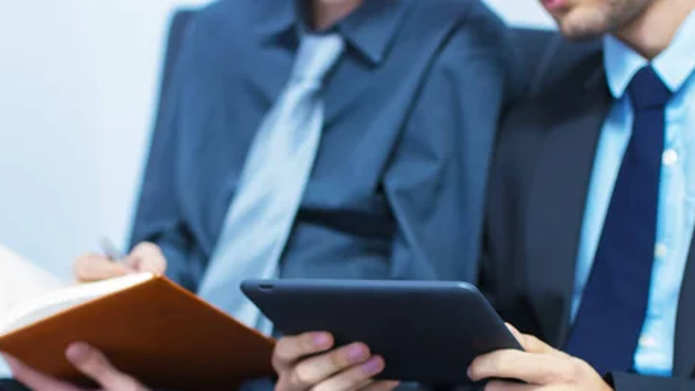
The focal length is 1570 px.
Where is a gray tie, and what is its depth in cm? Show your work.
Location: (272, 183)
Endpoints: (227, 311), (327, 34)
Size in the image = sqrt((327 - 227)^2 + (311 - 34)^2) = 294 px
Actual size ≈ 30.1 cm
Distance from the camera = focal length * actual size / size in the image = 1570 * 30.1 / 294 = 160.7 cm
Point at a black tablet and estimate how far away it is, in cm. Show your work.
Location: (393, 321)
Endpoints: (241, 288), (517, 346)
Size in the image = sqrt((517 - 241)^2 + (346 - 288)^2) = 282 px
Actual size ≈ 22.0 cm
Distance from the camera = focal length * actual size / size in the image = 1570 * 22.0 / 282 = 122.5 cm
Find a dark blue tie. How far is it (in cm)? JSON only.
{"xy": [596, 318], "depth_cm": 136.2}
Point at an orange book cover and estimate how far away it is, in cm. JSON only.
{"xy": [140, 336], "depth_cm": 136.8}
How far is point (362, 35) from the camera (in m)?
1.61
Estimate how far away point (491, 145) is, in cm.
152.3
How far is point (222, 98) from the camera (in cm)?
169.3
